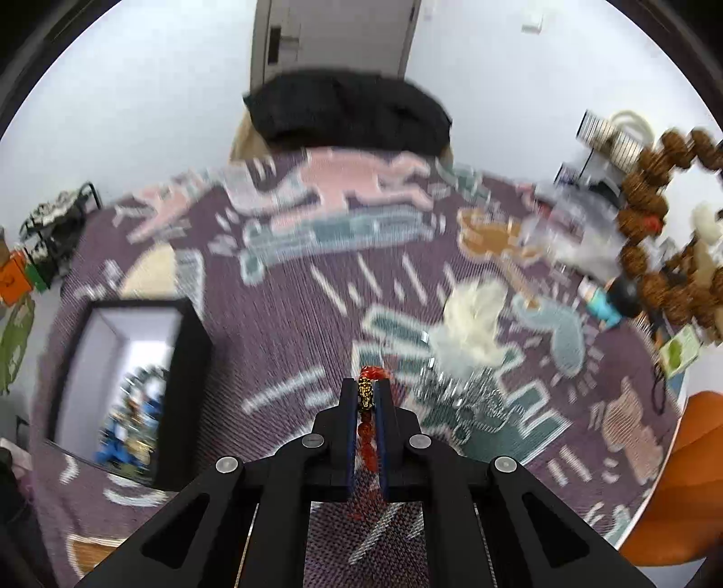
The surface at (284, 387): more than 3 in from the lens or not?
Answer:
yep
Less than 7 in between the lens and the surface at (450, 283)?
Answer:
nope
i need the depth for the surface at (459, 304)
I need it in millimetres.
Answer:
254 mm
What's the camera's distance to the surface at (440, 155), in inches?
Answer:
21.6 in
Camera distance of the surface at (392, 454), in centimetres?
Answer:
7.6 cm
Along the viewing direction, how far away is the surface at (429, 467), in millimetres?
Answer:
67 mm
